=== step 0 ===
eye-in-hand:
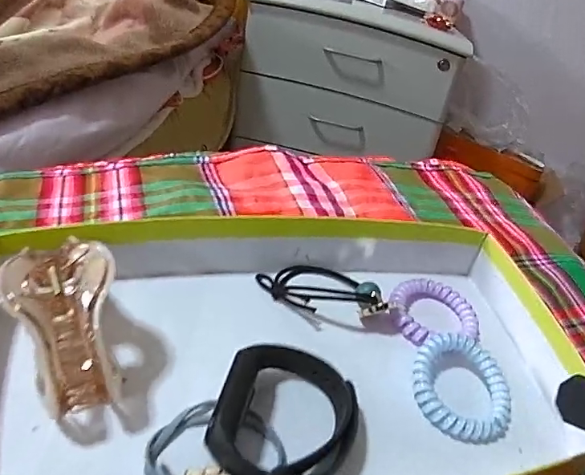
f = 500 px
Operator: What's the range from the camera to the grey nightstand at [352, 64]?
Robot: roughly 857mm
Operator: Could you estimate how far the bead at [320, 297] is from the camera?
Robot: roughly 248mm
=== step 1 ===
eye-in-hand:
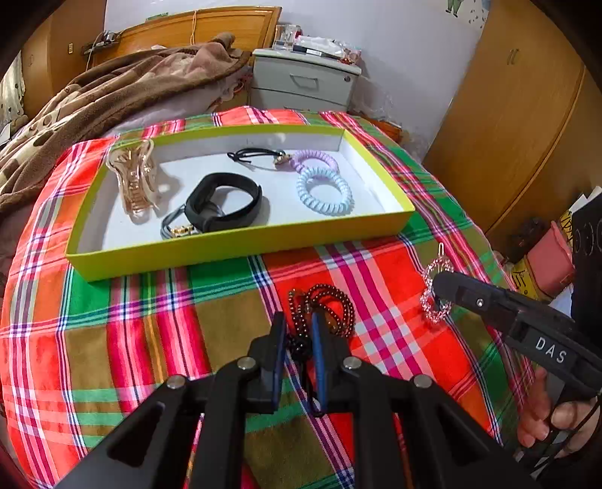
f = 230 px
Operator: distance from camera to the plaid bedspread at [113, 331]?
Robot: roughly 108mm
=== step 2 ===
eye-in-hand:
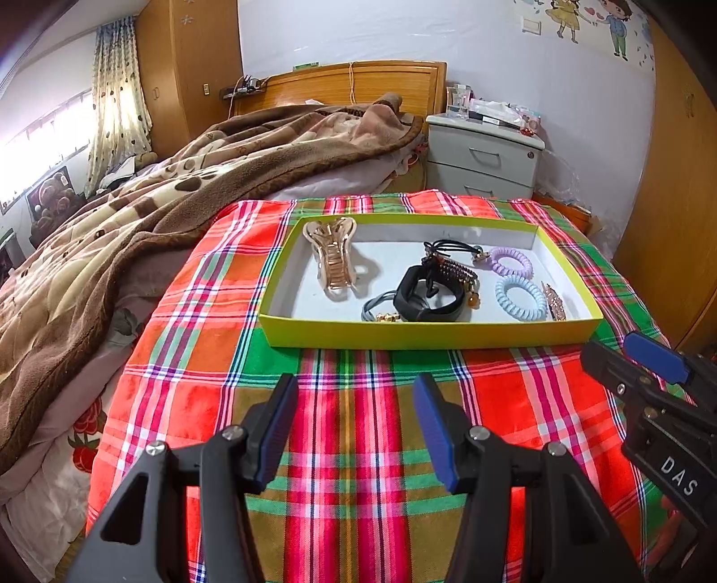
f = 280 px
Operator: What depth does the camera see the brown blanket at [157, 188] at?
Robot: roughly 616mm
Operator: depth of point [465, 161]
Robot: roughly 772mm
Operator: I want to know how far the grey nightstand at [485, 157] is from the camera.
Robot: roughly 729mm
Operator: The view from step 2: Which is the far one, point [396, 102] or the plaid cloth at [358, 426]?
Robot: point [396, 102]
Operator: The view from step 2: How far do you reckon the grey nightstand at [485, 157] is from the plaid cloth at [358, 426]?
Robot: roughly 906mm
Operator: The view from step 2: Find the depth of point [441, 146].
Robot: roughly 779mm
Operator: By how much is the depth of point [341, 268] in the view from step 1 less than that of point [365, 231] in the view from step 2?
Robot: 122mm
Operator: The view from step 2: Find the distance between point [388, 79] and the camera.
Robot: roughly 975mm
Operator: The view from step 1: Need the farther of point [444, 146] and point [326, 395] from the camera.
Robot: point [444, 146]
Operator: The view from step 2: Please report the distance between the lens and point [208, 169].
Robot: roughly 706mm
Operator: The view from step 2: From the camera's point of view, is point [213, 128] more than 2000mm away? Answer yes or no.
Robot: no
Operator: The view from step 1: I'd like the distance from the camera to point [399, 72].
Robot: roughly 865mm
